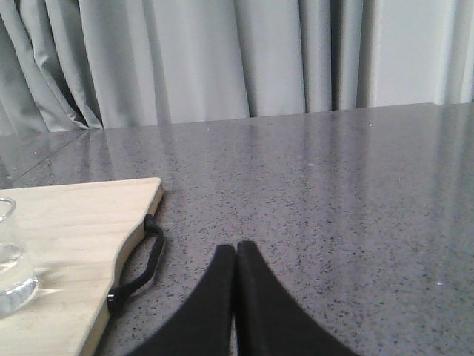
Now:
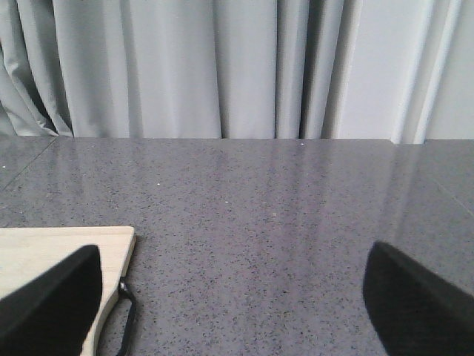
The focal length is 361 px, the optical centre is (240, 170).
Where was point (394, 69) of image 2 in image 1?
[428, 23]
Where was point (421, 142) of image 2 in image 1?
[469, 101]
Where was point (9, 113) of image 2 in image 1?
[41, 110]
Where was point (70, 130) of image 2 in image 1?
[100, 121]
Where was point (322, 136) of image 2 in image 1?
[357, 106]
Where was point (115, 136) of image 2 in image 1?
[144, 124]
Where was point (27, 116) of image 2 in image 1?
[58, 110]
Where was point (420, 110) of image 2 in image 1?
[463, 65]
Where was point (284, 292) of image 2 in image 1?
[329, 222]
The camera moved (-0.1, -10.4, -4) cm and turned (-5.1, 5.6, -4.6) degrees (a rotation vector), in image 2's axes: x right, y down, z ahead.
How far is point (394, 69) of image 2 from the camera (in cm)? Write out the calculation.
In image 1: (428, 23)
Lens distortion: small
Without the rotation = (428, 23) rotated by (5.1, -5.6, 4.6) degrees = (404, 6)
Parallax in y = 6 − 69 = -63 px
Pixels from centre = 6 − 170 = -164 px
Depth = (focal length × move down − pixels from centre × move ahead) / parallax = (361 × (-10.4) − (-164) × (-4)) / (-63) = (-3754.4 − 656) / (-63) = -4410.4 / (-63) = 70.0 cm
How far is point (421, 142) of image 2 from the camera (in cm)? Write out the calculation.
In image 1: (469, 101)
Lens distortion: small
Without the rotation = (469, 101) rotated by (5.1, -5.6, 4.6) degrees = (432, 89)
Parallax in y = 89 − 142 = -53 px
Pixels from centre = 89 − 170 = -81 px
Depth = (focal length × move down − pixels from centre × move ahead) / parallax = (361 × (-10.4) − (-81) × (-4)) / (-53) = (-3754.4 − 324) / (-53) = -4078.4 / (-53) = 77.0 cm
